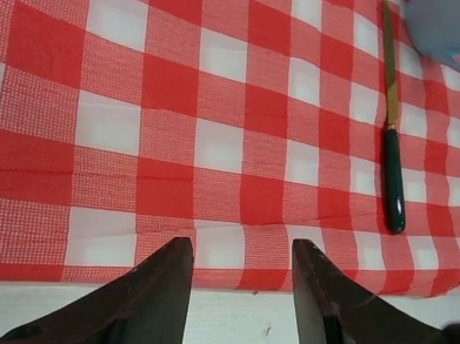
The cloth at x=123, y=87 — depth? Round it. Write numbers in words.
twenty-three centimetres
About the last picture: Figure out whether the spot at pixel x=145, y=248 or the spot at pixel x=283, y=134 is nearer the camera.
the spot at pixel x=145, y=248
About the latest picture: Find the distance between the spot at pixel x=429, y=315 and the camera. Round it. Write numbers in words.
thirty-seven centimetres
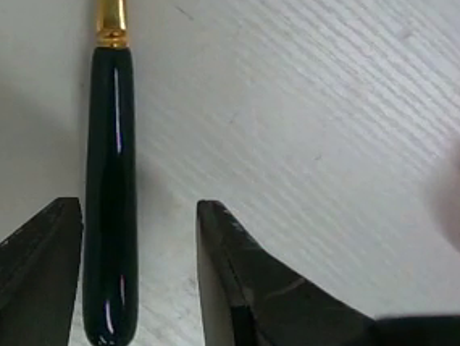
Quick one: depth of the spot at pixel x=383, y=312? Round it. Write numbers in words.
nineteen centimetres
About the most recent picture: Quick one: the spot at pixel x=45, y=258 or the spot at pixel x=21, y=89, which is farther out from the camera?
the spot at pixel x=21, y=89
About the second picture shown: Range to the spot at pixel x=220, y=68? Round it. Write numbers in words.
sixteen centimetres
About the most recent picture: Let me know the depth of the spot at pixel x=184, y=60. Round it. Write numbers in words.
sixteen centimetres
